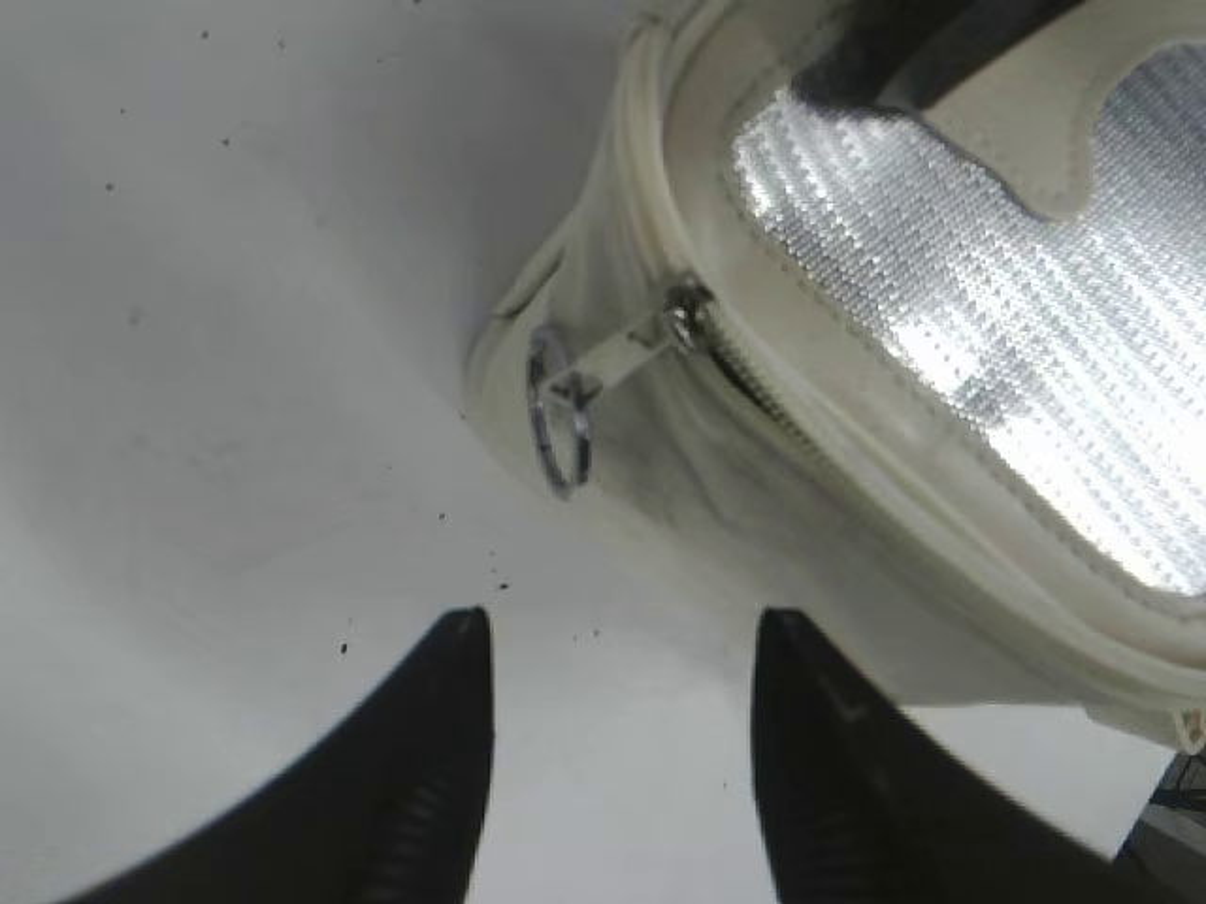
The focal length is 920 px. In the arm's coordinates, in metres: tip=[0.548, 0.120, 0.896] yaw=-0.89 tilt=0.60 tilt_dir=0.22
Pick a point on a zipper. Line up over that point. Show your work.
Zipper: pixel (749, 377)
Where the gripper would land: (466, 627)
Offset right in the image ≈ 0.018 m
Offset up in the image ≈ 0.043 m
Image right, in the arm's axes = (cos(yaw), sin(yaw)) = (cos(-0.89), sin(-0.89)) = (0.629, -0.777)
Image up, in the arm's axes = (-sin(yaw), cos(yaw)) = (0.777, 0.629)
Move = offset right × image right + offset up × image up = 0.018 × (0.629, -0.777) + 0.043 × (0.777, 0.629) = (0.045, 0.013) m
Goal = tip + move = (0.548, 0.120) + (0.045, 0.013) = (0.593, 0.133) m
Distance to move = √(0.045² + 0.013²) = 0.047 m
Lined up already (within 0.02 m)? 0.047 ≥ 0.02, so no
